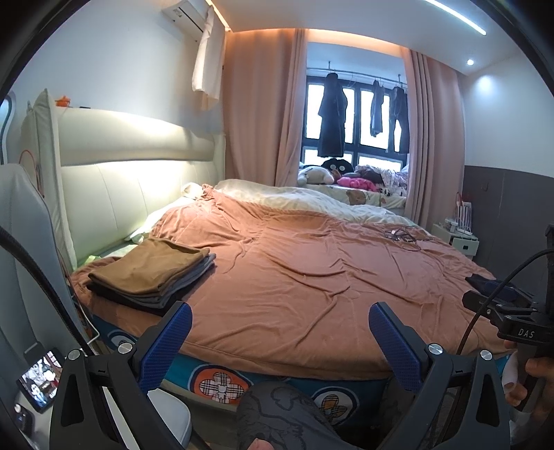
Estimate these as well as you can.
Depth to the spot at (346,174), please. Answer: Around 211 cm
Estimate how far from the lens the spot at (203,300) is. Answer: Around 49 cm
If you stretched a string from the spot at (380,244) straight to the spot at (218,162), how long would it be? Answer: Around 150 cm
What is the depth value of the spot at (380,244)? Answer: Around 102 cm
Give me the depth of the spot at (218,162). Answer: Around 178 cm
